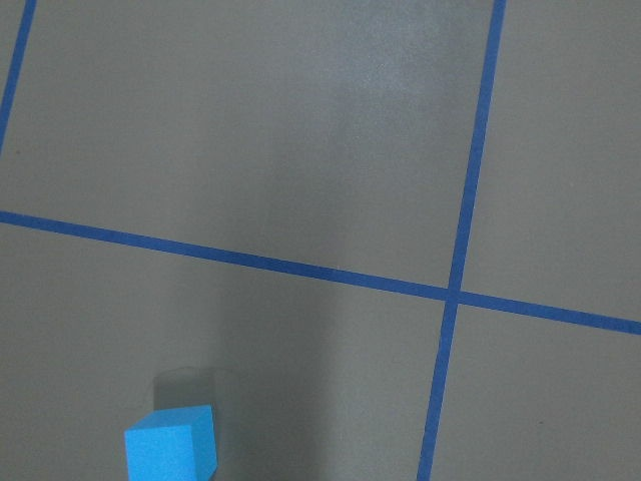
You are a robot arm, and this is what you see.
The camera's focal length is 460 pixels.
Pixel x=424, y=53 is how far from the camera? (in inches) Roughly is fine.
15
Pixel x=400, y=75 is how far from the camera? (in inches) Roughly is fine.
15
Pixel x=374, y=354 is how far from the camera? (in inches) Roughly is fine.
14
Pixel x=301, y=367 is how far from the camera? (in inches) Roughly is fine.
15
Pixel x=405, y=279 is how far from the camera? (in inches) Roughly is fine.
15
